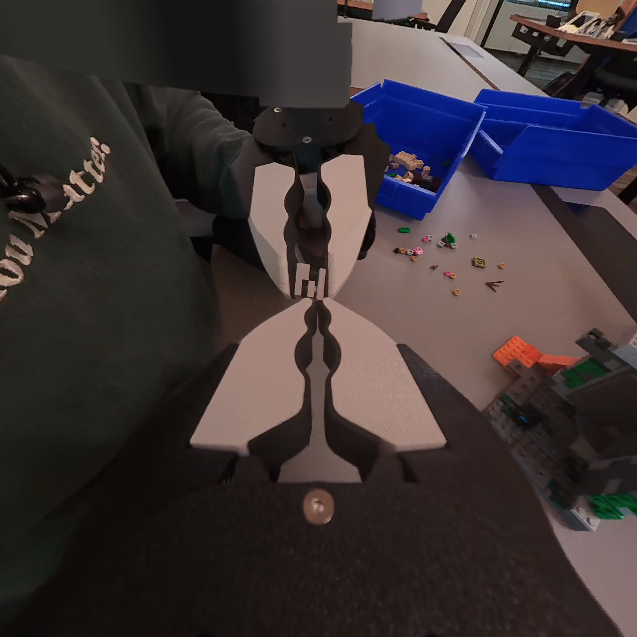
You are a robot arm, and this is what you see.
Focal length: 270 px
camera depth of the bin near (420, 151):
60 cm
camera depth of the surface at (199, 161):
31 cm
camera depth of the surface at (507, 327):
32 cm
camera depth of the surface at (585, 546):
20 cm
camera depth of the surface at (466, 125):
53 cm
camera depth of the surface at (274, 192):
16 cm
